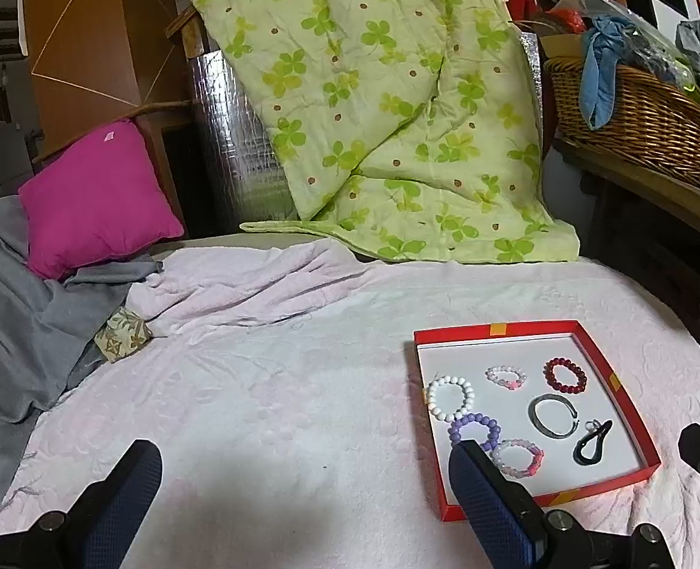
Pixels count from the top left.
### what depth is the spot at (374, 459) at
0.352m from the camera.

### Please identify which of the spot at (41, 513) and the spot at (221, 219) is nearest the camera.
The spot at (41, 513), I think.

### Can you tell how far the spot at (439, 536) is from the camera?
It's roughly 0.265m from the lens.

### Does the spot at (520, 340) appear closer to the camera than the spot at (78, 146) in this picture? Reply YES or NO.
YES

### What is the distance between the spot at (20, 222) and the spot at (439, 536), measured point to point?
Roughly 1.078m.

